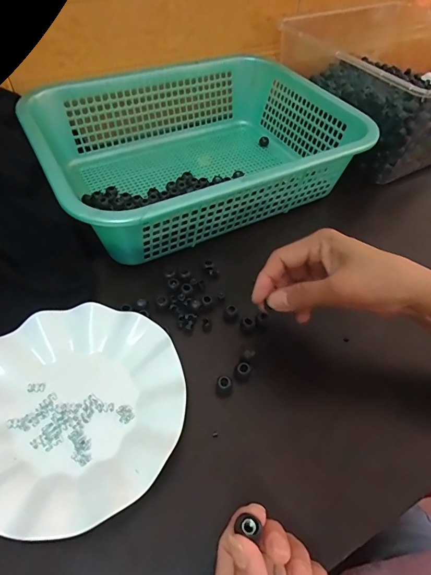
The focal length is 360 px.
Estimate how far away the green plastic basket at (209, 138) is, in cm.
48.3
